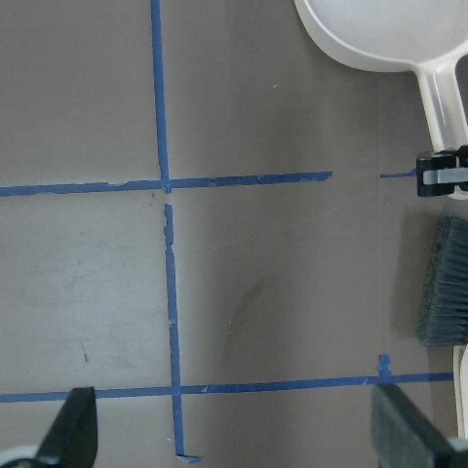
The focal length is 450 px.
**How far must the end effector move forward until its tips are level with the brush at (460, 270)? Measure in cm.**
34.1 cm.

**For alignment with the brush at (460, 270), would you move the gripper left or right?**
Right.

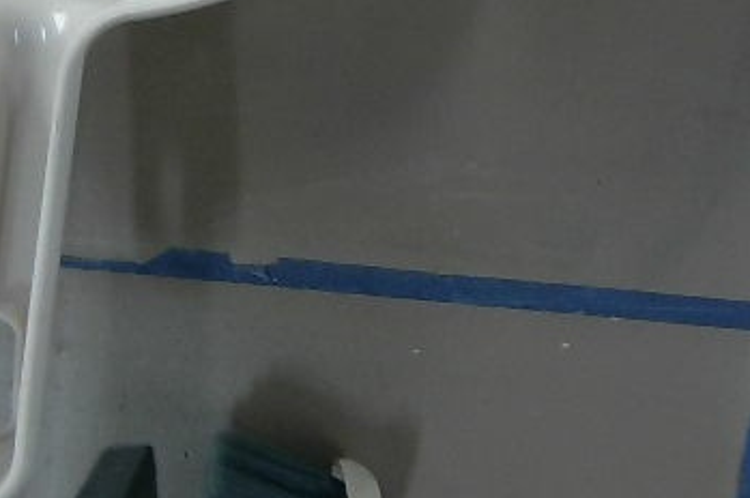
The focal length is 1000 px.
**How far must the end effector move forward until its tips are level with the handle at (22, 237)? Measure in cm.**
11.3 cm.

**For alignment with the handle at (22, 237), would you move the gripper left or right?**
Left.

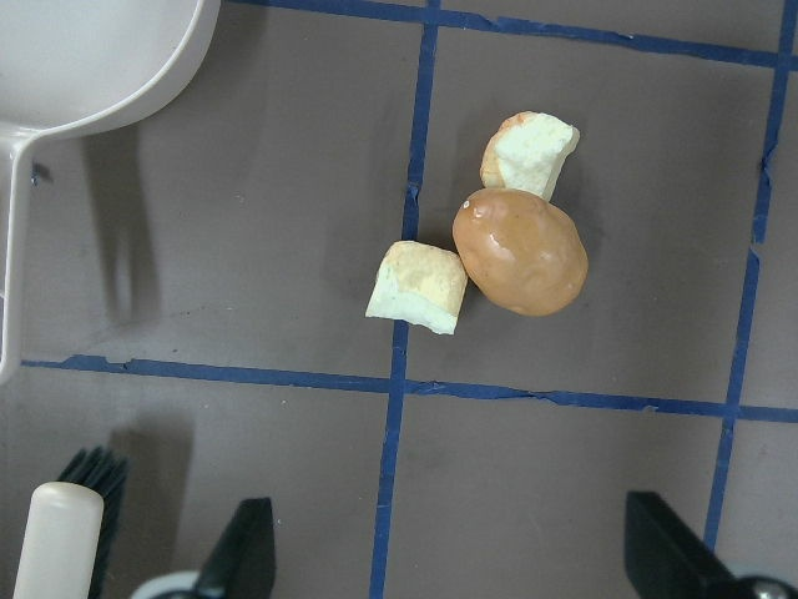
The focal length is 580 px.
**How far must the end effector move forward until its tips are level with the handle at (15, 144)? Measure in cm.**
15.1 cm.

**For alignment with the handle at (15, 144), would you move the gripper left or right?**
Left.

